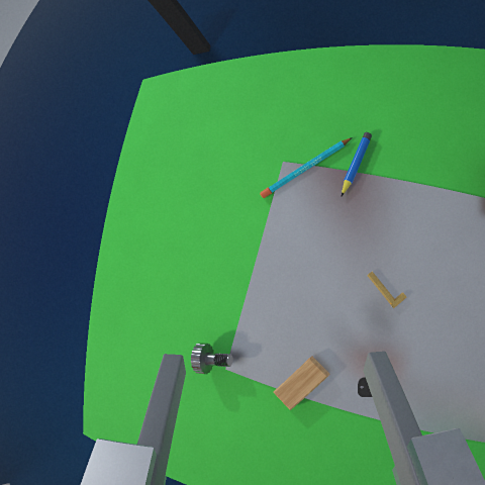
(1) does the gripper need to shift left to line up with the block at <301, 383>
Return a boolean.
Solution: false
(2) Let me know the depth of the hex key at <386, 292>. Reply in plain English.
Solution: 13.4 in.
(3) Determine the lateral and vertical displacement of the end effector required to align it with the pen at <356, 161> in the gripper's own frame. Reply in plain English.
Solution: I'd say 4.4 in right and 1.4 in up.
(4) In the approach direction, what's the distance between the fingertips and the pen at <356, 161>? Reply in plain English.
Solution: 11.2 in.
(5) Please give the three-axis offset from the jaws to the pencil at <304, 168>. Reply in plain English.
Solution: Should be 2.1 in right, 0.8 in up and 12.1 in forward.
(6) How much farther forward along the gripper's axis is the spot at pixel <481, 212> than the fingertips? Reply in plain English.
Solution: I'd say 8.2 in.
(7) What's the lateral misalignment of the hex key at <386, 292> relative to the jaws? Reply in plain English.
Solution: Probably 5.3 in right.
